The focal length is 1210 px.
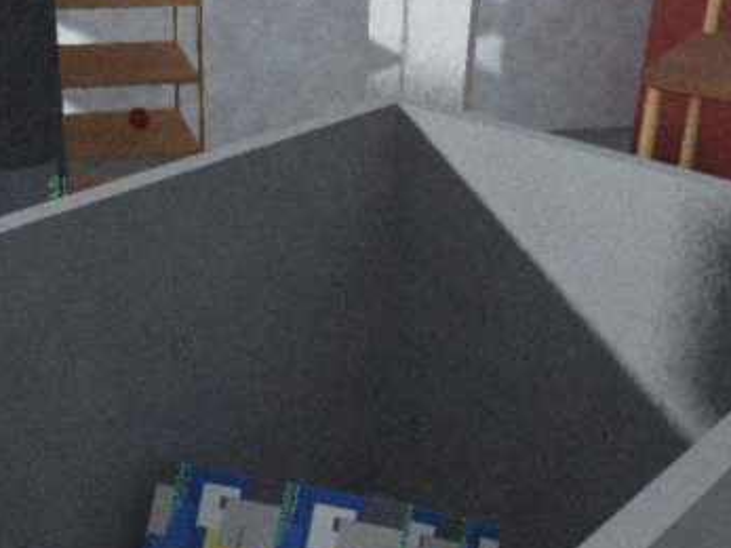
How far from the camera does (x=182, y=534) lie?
19.04 inches

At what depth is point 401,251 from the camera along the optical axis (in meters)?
0.60

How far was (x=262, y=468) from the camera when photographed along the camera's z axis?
574 millimetres

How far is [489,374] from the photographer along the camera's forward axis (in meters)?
0.59

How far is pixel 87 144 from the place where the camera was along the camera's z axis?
225.4cm

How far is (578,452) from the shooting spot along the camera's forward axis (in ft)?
1.86

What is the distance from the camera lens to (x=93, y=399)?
47.1 centimetres

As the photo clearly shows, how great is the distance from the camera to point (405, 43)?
8.817 feet
